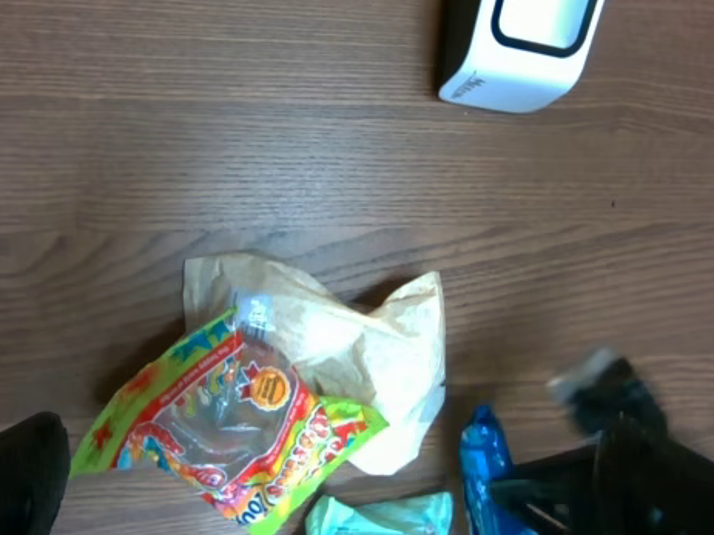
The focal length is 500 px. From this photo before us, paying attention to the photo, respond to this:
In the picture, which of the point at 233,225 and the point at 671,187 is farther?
the point at 671,187

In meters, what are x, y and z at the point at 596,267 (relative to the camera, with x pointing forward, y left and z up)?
(0.445, -0.206, 0.000)

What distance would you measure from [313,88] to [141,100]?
4.76 inches

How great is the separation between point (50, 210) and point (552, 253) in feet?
1.261

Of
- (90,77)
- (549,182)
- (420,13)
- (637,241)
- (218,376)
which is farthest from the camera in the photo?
(637,241)

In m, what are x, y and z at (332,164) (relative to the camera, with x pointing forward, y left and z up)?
(0.371, 0.019, 0.076)

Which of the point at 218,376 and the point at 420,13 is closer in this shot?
the point at 218,376

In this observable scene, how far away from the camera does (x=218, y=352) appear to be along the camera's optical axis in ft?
0.920

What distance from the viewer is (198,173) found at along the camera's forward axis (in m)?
0.342

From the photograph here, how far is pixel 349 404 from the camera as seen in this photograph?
13.01 inches

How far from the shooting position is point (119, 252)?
329 mm

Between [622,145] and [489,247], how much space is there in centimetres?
15.5

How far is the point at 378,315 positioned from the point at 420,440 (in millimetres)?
112

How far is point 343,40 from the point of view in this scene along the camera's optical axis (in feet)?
1.207

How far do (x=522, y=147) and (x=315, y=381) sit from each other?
0.251m

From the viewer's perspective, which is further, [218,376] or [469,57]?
[469,57]

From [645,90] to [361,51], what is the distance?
26.1 cm

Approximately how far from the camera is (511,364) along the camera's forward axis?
1.395 feet

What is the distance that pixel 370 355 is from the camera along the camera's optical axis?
33.7cm

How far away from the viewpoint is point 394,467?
0.373 metres

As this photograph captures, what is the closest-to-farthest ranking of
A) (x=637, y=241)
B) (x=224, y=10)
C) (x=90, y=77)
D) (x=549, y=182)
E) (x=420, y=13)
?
(x=90, y=77) < (x=224, y=10) < (x=420, y=13) < (x=549, y=182) < (x=637, y=241)

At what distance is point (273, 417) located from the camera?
29.6 cm

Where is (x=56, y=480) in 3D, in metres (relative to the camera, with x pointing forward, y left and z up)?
(0.084, 0.053, -0.038)
